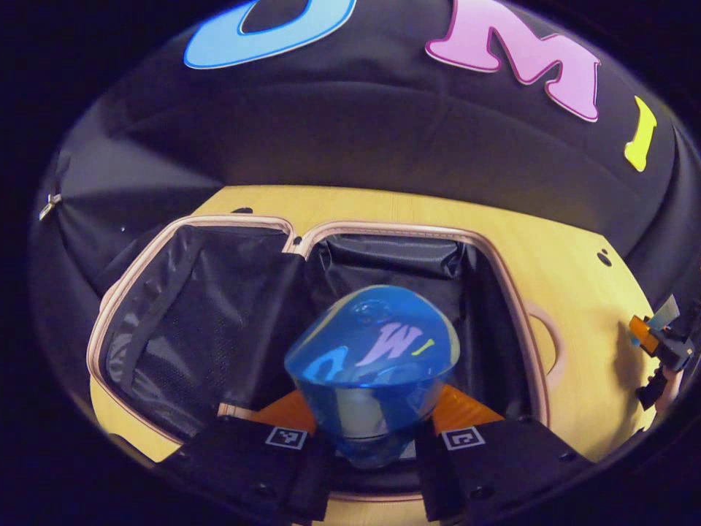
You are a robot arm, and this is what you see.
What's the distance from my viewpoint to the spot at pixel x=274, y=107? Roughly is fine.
approximately 11 in
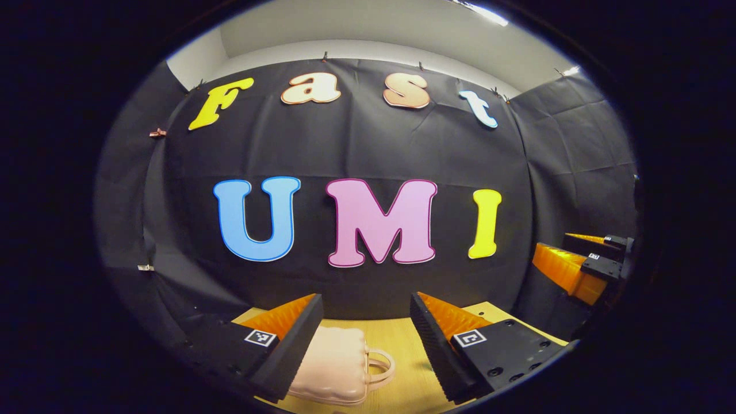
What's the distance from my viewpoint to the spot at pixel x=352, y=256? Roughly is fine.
approximately 22 in
